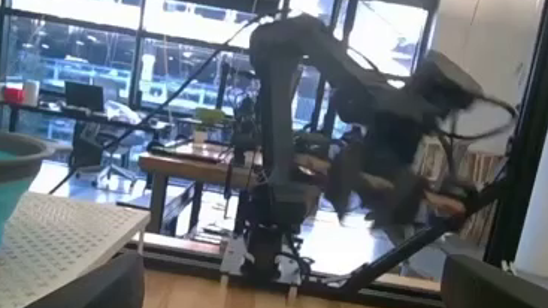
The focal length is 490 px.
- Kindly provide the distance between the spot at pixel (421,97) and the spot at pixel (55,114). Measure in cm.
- Approx. 439 centimetres
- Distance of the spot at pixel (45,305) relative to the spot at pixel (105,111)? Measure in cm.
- Approx. 455 centimetres
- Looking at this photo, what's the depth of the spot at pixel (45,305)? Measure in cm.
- Approx. 7 centimetres
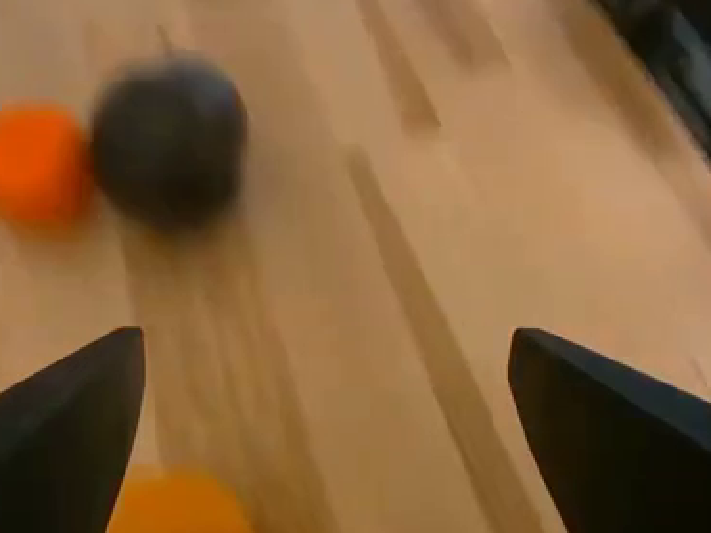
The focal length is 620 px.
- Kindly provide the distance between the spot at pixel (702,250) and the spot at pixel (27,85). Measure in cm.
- Approx. 28 centimetres
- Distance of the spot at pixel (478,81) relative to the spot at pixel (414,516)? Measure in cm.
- Approx. 18 centimetres
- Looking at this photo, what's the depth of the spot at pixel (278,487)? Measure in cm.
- Approx. 20 centimetres
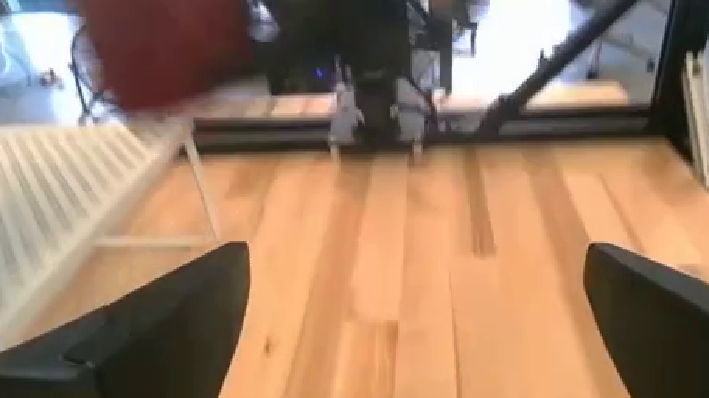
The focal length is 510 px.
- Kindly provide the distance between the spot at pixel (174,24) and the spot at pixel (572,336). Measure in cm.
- Approx. 35 centimetres
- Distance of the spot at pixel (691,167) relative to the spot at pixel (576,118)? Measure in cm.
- Approx. 15 centimetres
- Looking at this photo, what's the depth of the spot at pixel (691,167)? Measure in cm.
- Approx. 55 centimetres
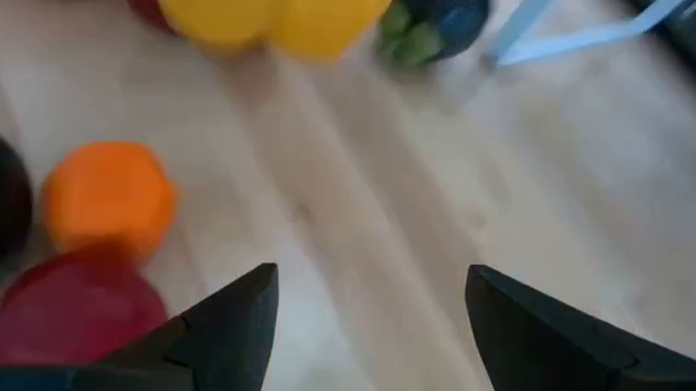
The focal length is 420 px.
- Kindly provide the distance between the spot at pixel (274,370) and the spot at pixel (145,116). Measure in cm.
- Approx. 12 centimetres
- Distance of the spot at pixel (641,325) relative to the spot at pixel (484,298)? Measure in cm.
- Approx. 19 centimetres
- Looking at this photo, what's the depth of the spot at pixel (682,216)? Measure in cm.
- Approx. 29 centimetres
